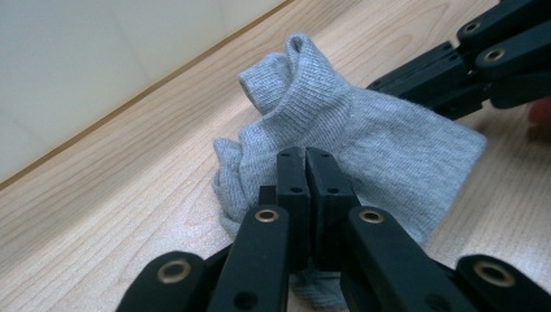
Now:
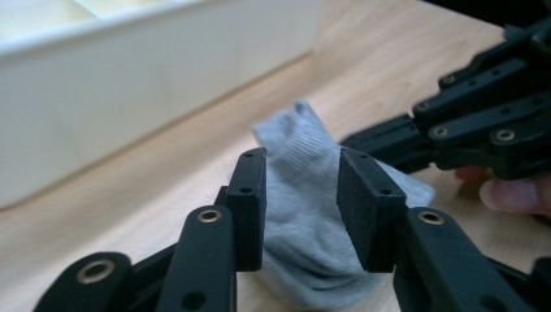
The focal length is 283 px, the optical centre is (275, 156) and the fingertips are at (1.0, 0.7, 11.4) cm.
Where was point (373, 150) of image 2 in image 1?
[401, 92]
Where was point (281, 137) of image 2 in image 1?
[279, 83]
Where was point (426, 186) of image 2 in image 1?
[476, 137]
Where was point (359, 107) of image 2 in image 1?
[381, 43]
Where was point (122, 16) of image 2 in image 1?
out of view
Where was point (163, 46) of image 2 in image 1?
out of view
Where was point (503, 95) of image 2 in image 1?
out of view
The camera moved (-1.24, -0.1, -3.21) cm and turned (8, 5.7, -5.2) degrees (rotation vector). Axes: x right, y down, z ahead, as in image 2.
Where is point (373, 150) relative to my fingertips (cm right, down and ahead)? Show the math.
Same point in image 1: (401, 92)
Lens distortion: small
With the camera's turn undone = (401, 92) rotated by (-8, -5.7, 5.2) degrees = (370, 144)
Parallax in y = 144 − 150 = -6 px, too small to triangulate
Depth by eye ≈ 11.3 cm
Right of the camera = (x − centre x) × depth ÷ focal length = (373 − 275) × 11.3 ÷ 283 = 3.9 cm
Down from the camera = (y − centre y) × depth ÷ focal length = (150 − 156) × 11.3 ÷ 283 = -0.2 cm
From the fingertips = (right, down, depth) − fingertips = (3.9, -0.2, 11.3) − (1.0, 0.7, 11.4) = (2.9, -0.9, -0.1) cm
If I closed now, would that point be between the fingertips? maybe
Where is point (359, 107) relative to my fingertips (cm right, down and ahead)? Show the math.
Same point in image 1: (381, 43)
Lens distortion: small
With the camera's turn undone = (381, 43) rotated by (-8, -5.7, 5.2) degrees = (354, 97)
Parallax in y = 97 − 107 = -10 px
Pixels from centre = 97 − 156 = -59 px
Depth = (focal length × move down − pixels from centre × move ahead) ÷ parallax = (283 × (-0.1) − (-59) × (-3.21)) ÷ (-10) = (-28.3 − 189.39) ÷ (-10) = -217.69 ÷ (-10) = 21.8 cm
Right of the camera = (x − centre x) × depth ÷ focal length = (359 − 275) × 21.8 ÷ 283 = 6.5 cm
Down from the camera = (y − centre y) × depth ÷ focal length = (107 − 156) × 21.8 ÷ 283 = -3.8 cm
From the fingertips = (right, down, depth) − fingertips = (6.5, -3.8, 21.8) − (1.0, 0.7, 11.4) = (5.5, -4.5, 10.4) cm
If I closed now, would that point be between the fingertips? no
